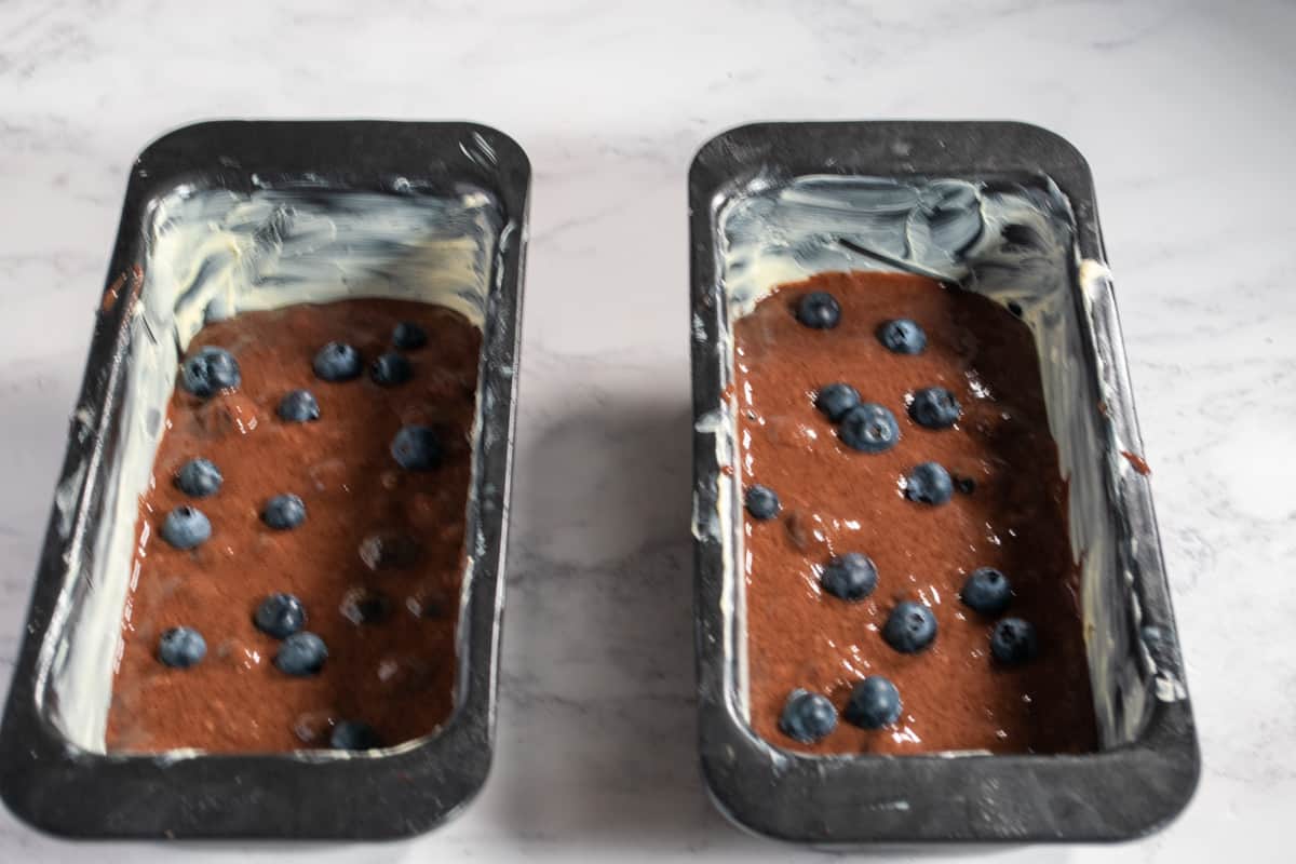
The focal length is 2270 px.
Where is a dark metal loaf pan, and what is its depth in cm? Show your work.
Position in the image: (1093, 428)
Endpoints: (875, 122), (1004, 837)
Size in the image = sqrt((1004 - 875)^2 + (837 - 122)^2) = 727 px
Real size ≈ 20.5 cm
Distance = focal length * real size / size in the image = 2270 * 20.5 / 727 = 64.0 cm
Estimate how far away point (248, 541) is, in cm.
66.4
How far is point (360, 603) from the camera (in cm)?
65.4
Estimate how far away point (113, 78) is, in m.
0.826
